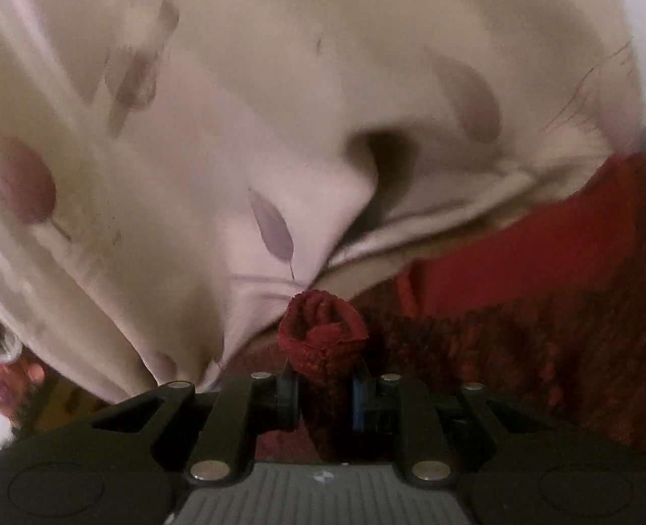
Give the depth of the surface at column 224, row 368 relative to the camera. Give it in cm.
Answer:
44.3 centimetres
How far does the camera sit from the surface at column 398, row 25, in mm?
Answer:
211 millimetres
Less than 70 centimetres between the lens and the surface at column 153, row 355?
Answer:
yes
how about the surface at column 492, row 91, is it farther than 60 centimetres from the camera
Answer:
no
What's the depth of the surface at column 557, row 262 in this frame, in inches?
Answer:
7.2 inches
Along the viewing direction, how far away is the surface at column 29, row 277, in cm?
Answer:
46.9 centimetres
